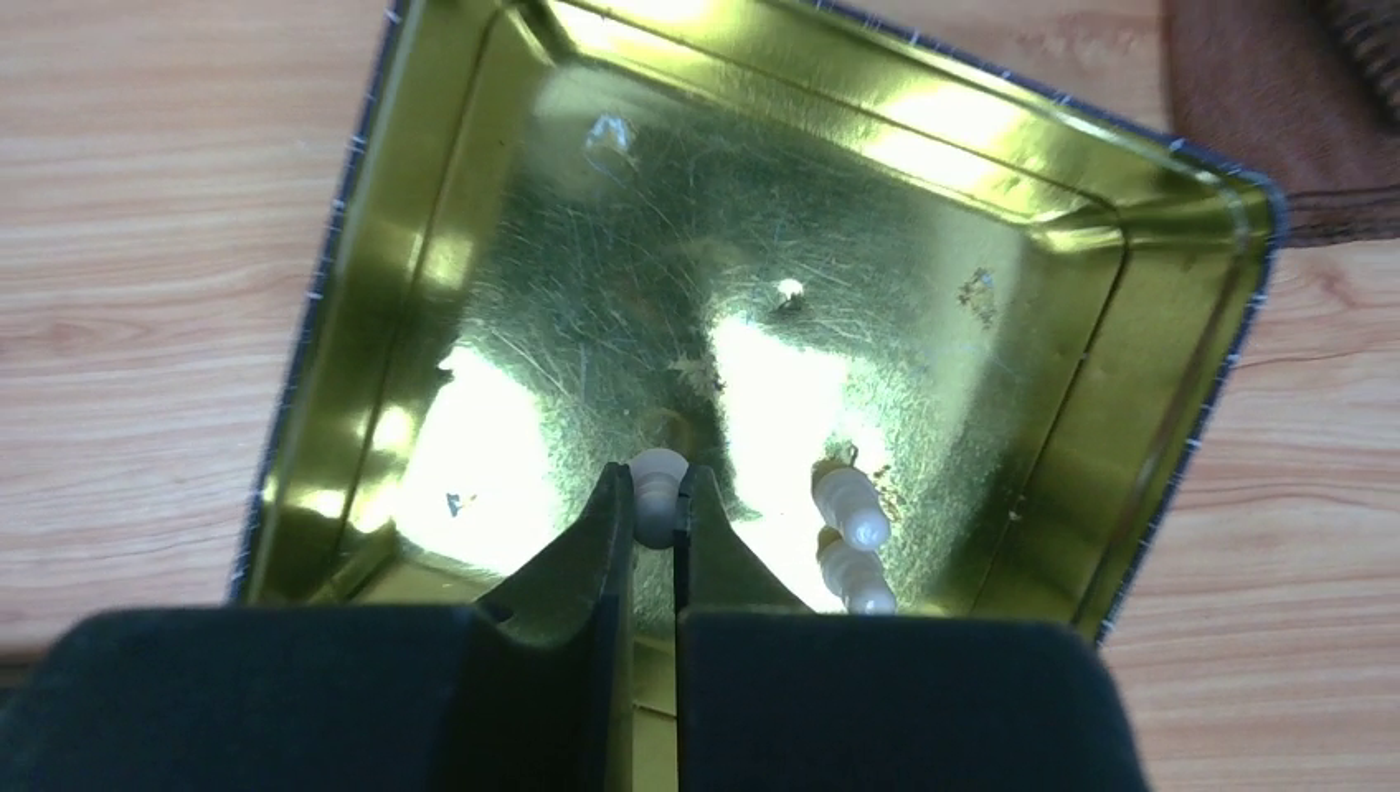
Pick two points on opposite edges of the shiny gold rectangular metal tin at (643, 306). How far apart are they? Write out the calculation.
Actual size ≈ 17.5 cm
Edge pixels: (313, 293), (1238, 331)
Apparent size = √((1238 − 313)² + (331 − 293)²) = 926 px
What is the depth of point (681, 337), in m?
0.182
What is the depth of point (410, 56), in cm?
13.2
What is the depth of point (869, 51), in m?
0.136
